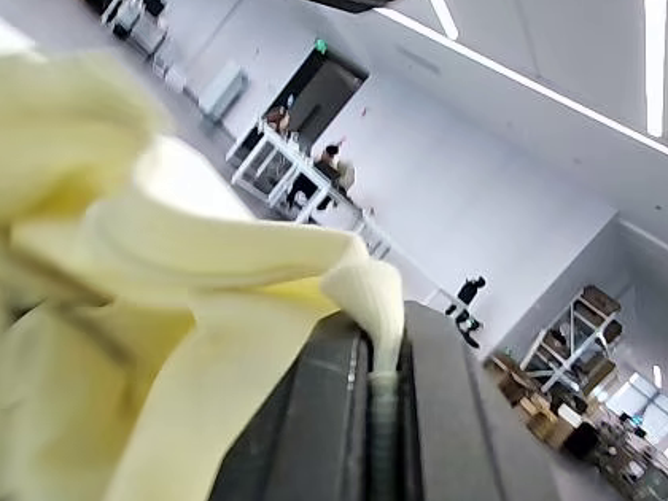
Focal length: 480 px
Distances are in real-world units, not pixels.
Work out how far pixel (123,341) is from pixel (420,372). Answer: Roughly 15.3 centimeters in a straight line.
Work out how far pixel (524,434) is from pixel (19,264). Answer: Roughly 19.3 centimeters in a straight line.
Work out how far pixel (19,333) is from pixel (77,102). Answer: Roughly 8.3 centimeters in a straight line.
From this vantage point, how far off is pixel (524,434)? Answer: It's roughly 5.8 centimeters from the lens.
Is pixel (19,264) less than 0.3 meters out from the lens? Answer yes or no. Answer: Yes.
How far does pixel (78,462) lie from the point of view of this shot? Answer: I'd say 16.7 centimeters.
